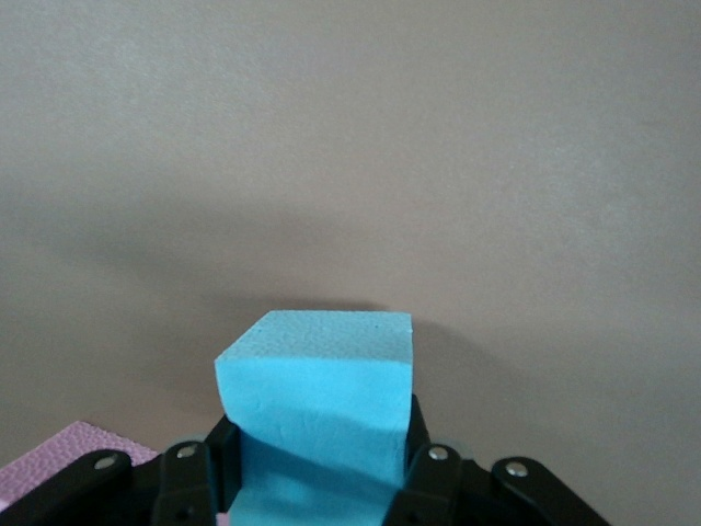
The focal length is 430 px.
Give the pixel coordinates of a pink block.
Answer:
(60, 460)

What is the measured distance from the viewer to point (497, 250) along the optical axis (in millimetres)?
191

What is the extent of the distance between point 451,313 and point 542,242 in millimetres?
51

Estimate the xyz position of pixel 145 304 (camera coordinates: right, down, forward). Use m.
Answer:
(-0.104, 0.018, 0.211)

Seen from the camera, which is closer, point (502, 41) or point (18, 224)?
point (502, 41)

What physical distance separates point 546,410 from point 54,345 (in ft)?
0.817

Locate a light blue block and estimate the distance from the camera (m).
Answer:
[318, 411], 0.124 m

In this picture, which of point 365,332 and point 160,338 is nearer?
point 365,332

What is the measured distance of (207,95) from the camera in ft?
0.638

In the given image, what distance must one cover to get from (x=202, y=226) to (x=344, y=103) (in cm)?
8.8

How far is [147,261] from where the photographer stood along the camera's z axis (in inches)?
8.19

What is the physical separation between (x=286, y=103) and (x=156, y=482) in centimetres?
15.5

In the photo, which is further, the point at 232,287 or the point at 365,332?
the point at 232,287

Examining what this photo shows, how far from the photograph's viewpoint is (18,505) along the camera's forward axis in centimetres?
9.2

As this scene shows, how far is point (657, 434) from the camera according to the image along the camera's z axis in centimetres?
19.5

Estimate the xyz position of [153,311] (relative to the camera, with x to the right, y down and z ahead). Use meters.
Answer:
(-0.100, 0.022, 0.211)

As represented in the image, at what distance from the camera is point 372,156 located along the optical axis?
0.626 feet

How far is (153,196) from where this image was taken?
203 millimetres

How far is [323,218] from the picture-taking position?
0.645 feet
